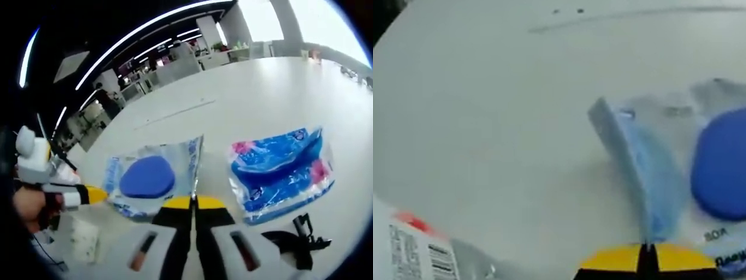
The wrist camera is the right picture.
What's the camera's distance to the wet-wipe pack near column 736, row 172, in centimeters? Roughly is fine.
Around 13 cm.
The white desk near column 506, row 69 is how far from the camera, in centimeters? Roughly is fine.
26 cm from the camera.
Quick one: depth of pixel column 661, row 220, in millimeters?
I'd estimate 123 mm.
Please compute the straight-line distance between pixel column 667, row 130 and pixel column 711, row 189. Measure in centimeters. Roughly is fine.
About 5 cm, straight-line.
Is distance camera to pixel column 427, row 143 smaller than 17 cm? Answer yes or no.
no
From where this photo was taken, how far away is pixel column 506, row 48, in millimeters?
It's 287 mm away.
